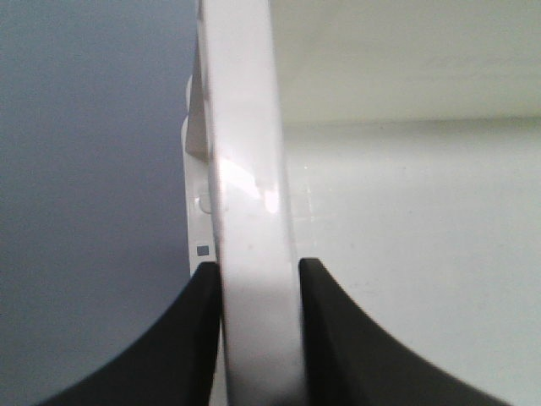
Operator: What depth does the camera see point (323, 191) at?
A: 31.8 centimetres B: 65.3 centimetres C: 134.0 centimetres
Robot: A
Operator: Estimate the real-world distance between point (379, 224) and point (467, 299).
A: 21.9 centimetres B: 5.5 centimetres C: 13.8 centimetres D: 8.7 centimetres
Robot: D
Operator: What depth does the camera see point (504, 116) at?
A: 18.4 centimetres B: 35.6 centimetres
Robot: B
